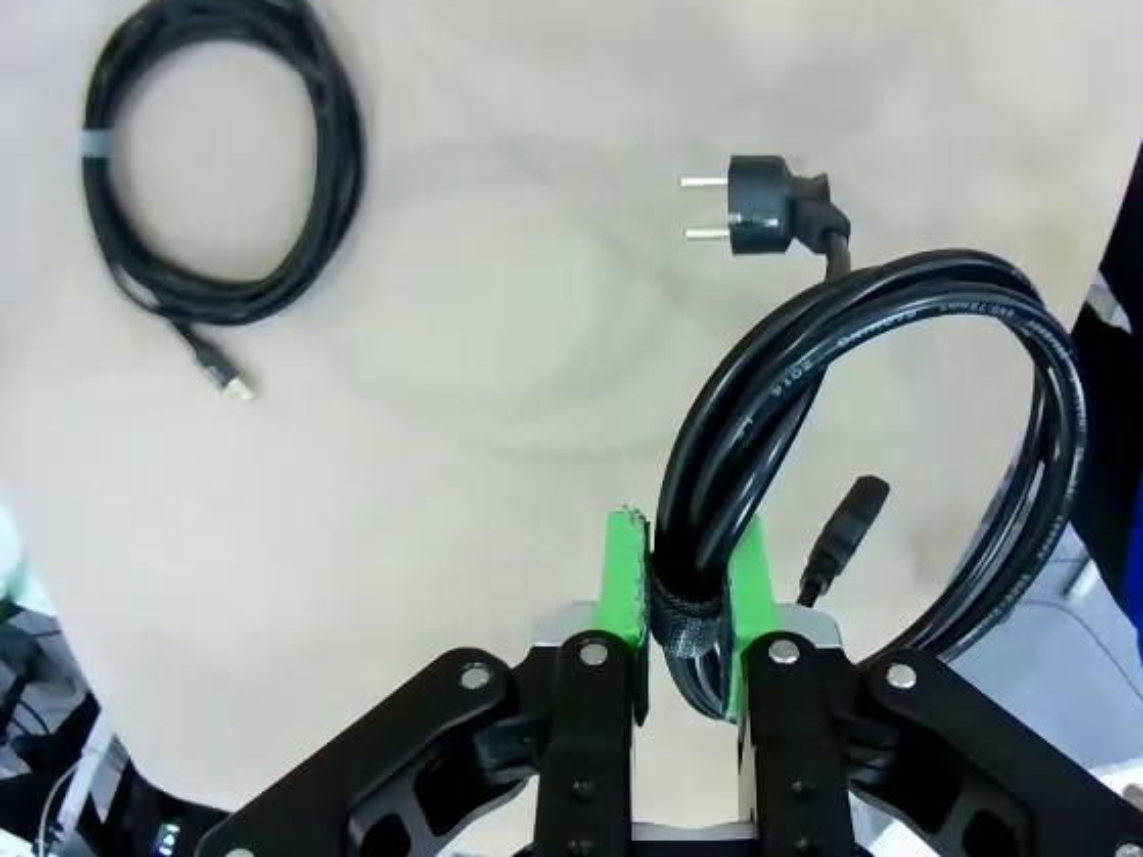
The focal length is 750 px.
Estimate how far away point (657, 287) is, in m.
0.31
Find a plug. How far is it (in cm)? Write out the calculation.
Pixel: (780, 207)
Edge pixels: (764, 155), (766, 251)
Apparent span = sqrt((766 - 764)^2 + (251 - 155)^2) = 96 px
Real span ≈ 3.3 cm
Depth = focal length * real span / apparent span = 750 * 3.3 / 96 = 25.8 cm
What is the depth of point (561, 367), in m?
0.32
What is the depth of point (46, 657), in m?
1.61
